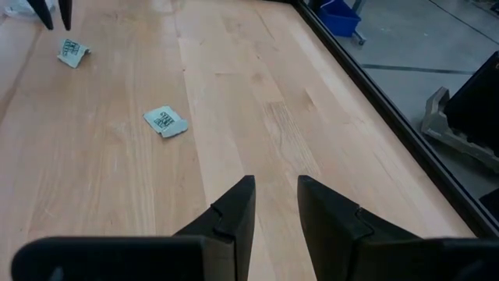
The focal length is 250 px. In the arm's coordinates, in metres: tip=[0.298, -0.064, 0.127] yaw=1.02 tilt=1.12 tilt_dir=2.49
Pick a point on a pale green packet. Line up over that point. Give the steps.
Pale green packet: pixel (164, 119)
Where the gripper would land: (230, 275)
Offset right in the picture ≈ -0.090 m
Offset up in the picture ≈ 0.160 m
Picture right, in the arm's axes = (cos(yaw), sin(yaw)) = (cos(1.02), sin(1.02)) = (0.523, 0.852)
Picture up, in the arm's axes = (-sin(yaw), cos(yaw)) = (-0.852, 0.523)
Move = offset right × picture right + offset up × picture up = -0.090 × (0.523, 0.852) + 0.160 × (-0.852, 0.523) = (-0.183, 0.007) m
Goal = tip + move = (0.298, -0.064) + (-0.183, 0.007) = (0.115, -0.057) m
Distance to move = √((-0.183)² + 0.007²) = 0.183 m
Lined up already (within 0.02 m)? 0.183 ≥ 0.02, so no
